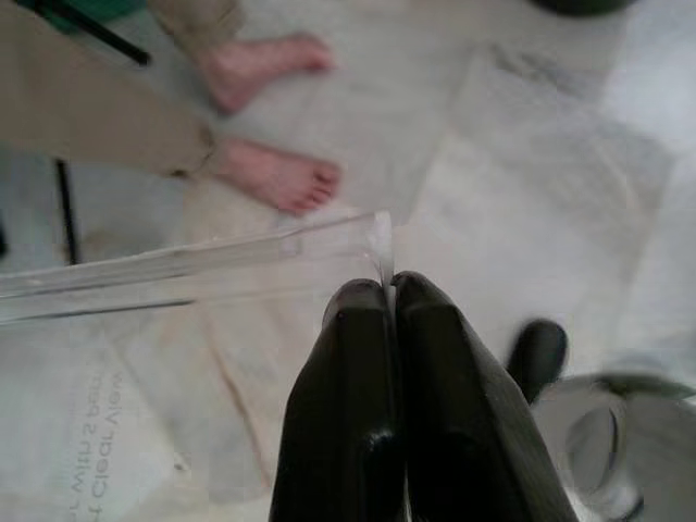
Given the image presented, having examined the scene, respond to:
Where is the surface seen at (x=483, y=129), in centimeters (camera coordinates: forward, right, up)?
(66.8, 19.7, 19.5)

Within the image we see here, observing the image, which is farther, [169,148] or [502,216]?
[502,216]

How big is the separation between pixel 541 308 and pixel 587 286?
71mm

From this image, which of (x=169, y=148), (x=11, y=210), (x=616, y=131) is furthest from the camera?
(x=11, y=210)

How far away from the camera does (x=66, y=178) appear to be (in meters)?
0.559

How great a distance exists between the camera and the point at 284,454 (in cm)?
6.2

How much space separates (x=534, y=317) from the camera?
2.069 feet

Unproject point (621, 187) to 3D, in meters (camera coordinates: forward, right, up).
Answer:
(0.633, 0.386, 0.102)

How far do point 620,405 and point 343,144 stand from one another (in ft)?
1.729

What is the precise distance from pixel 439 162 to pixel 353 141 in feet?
0.448

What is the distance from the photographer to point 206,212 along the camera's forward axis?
2.314 ft

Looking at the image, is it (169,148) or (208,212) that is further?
(208,212)

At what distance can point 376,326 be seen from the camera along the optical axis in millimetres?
69

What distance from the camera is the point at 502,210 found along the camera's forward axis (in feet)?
2.138

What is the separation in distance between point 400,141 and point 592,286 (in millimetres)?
348

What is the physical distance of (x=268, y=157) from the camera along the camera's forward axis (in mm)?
656

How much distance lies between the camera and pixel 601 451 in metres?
0.279

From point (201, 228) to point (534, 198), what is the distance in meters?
0.510

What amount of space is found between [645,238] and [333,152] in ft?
1.541

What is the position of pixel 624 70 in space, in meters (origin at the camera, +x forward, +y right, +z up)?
(0.653, 0.403, 0.279)

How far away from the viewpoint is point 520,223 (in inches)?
25.44

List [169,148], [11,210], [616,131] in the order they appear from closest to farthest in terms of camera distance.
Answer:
[169,148], [616,131], [11,210]

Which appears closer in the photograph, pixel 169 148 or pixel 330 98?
pixel 169 148
